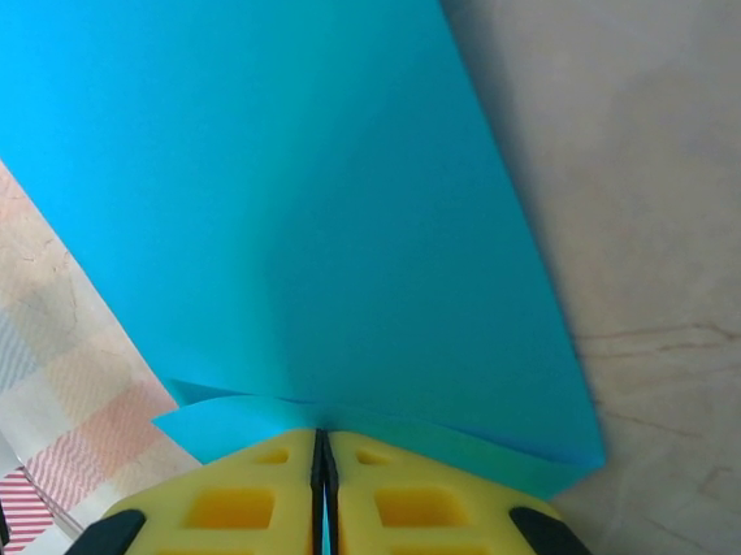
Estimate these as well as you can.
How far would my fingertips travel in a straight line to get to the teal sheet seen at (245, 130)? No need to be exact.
approximately 0.06 m

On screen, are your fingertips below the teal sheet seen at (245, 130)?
yes

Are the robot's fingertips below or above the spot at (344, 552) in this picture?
above

